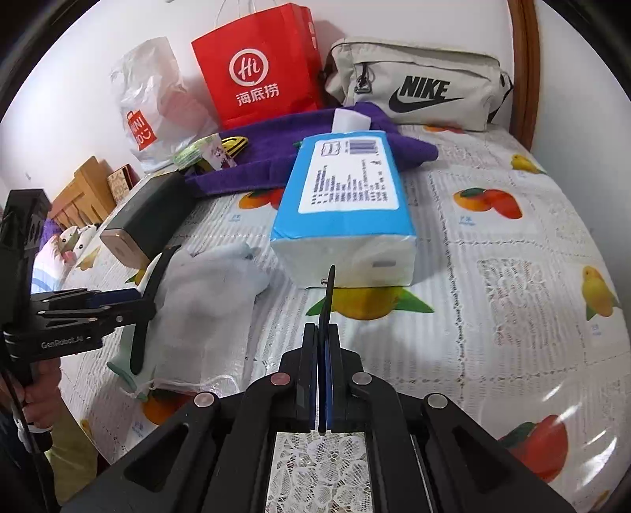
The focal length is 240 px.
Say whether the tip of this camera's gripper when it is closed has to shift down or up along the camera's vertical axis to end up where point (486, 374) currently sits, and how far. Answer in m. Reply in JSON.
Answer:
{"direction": "down", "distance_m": 0.030}

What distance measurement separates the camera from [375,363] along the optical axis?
13.9 cm

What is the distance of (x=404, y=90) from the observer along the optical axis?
0.319 meters

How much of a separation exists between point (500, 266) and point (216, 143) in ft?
1.278

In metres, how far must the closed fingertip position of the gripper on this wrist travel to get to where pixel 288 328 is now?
0.044

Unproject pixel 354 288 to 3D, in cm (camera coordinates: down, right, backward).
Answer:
(1.5, 2.5, -17.8)

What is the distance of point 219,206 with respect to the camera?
290 mm

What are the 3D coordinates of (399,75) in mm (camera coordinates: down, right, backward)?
(-334, 136, -304)

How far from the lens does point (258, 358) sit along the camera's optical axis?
0.506 ft

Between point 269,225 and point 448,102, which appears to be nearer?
point 269,225

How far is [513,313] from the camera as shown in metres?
0.134

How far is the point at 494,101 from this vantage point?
297 millimetres

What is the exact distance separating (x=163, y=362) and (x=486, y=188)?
0.371 metres

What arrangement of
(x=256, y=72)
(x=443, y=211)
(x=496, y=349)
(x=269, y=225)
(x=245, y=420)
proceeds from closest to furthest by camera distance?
(x=245, y=420), (x=496, y=349), (x=443, y=211), (x=269, y=225), (x=256, y=72)

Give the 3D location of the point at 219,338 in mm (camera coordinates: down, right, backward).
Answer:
(53, -78, -169)

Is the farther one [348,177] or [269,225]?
[269,225]

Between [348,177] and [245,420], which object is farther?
[348,177]

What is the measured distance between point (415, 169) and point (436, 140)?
0.123 meters

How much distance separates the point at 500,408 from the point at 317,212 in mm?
173

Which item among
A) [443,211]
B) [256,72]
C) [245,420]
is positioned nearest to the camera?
[245,420]

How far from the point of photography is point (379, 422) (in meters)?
0.053

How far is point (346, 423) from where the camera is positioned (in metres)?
0.058

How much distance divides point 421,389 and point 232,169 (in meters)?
0.300

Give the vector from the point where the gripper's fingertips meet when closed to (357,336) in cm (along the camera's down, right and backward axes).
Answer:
(0.8, 2.3, -2.4)

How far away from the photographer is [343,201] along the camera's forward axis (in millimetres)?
151

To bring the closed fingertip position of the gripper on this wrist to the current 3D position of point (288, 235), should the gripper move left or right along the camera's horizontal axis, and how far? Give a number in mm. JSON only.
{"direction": "left", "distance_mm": 21}

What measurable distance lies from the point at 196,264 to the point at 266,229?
3.20 inches
